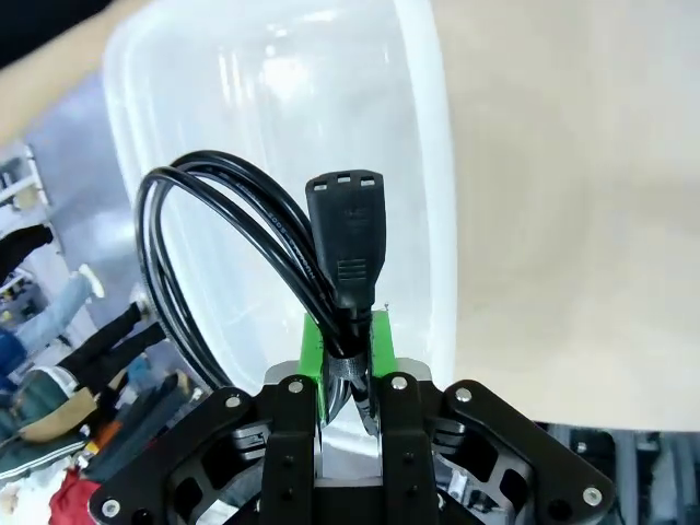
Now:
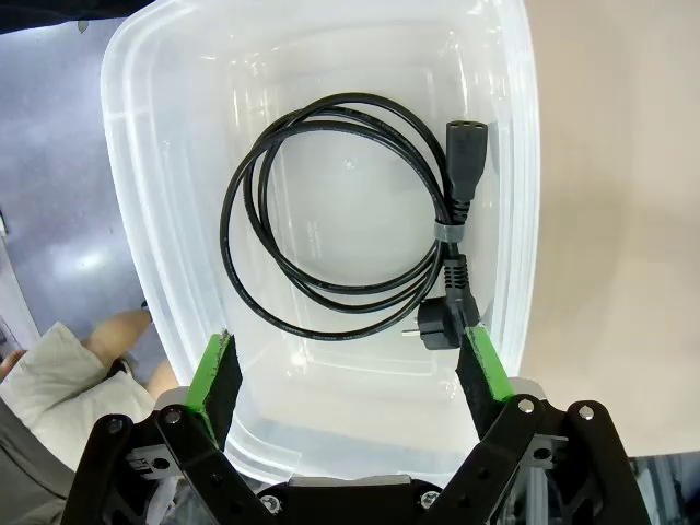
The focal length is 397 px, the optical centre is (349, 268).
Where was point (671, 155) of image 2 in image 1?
[640, 111]
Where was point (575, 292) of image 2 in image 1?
[547, 248]
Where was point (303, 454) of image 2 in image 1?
hidden
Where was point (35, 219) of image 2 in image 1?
[76, 191]
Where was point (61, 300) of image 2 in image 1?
[103, 267]
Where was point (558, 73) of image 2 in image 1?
[513, 34]
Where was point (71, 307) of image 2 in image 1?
[113, 274]
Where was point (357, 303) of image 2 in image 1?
hidden
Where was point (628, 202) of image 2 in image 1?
[596, 159]
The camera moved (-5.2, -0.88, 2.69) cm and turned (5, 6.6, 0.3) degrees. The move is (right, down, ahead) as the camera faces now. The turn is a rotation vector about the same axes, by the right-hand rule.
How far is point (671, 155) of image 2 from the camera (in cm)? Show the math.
Same point in image 1: (640, 111)
Lens distortion: too large to triangulate
Depth ≈ 19.9 cm
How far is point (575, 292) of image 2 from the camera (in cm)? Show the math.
Same point in image 1: (547, 248)
Lens distortion: too large to triangulate
Depth ≈ 26.4 cm
